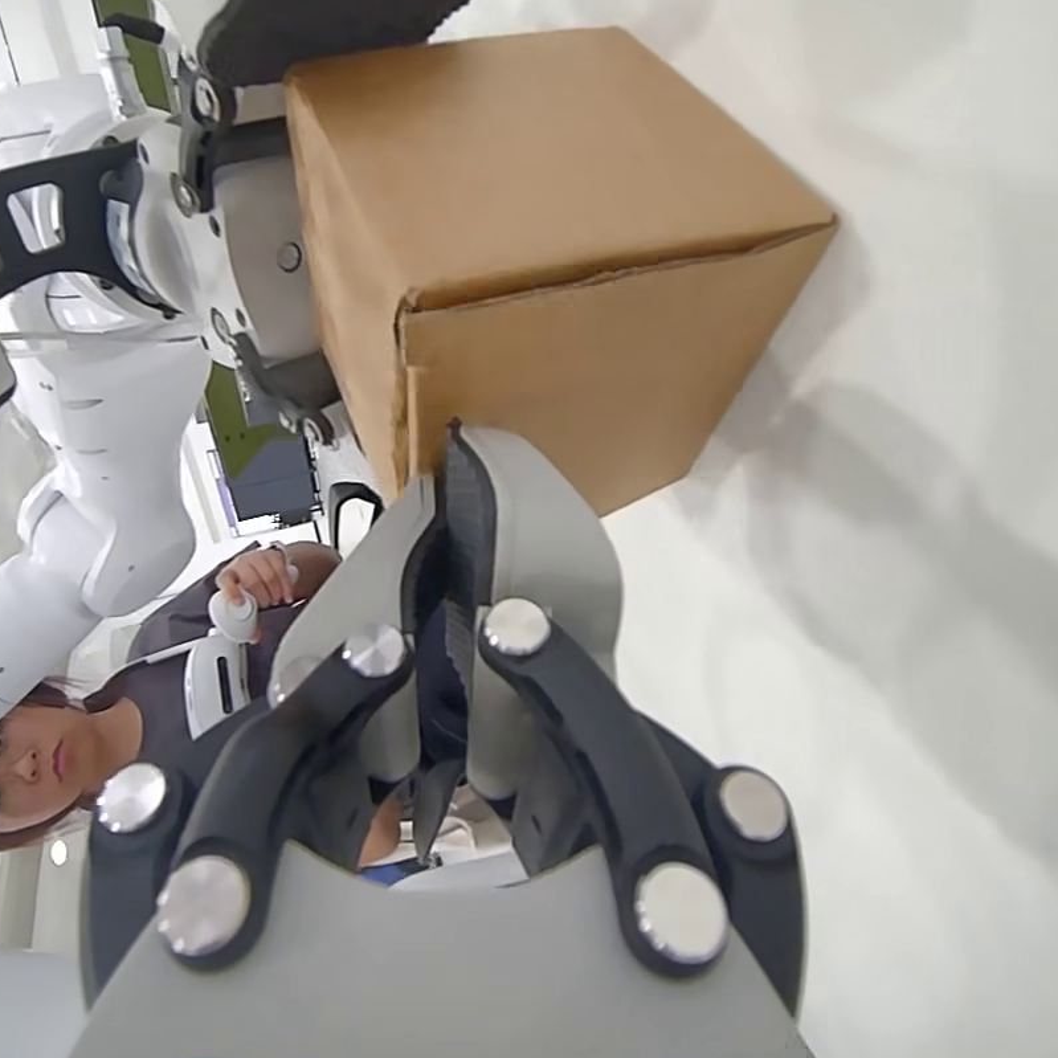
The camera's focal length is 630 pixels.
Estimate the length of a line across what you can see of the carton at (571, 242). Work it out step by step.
Actual size ≈ 11.7 cm
Opposite edges: (545, 34), (606, 513)
Size in the image = √((606 − 545)² + (513 − 34)²) = 483 px
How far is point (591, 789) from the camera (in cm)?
6.9
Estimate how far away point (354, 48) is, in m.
0.14
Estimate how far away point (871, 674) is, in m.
0.13
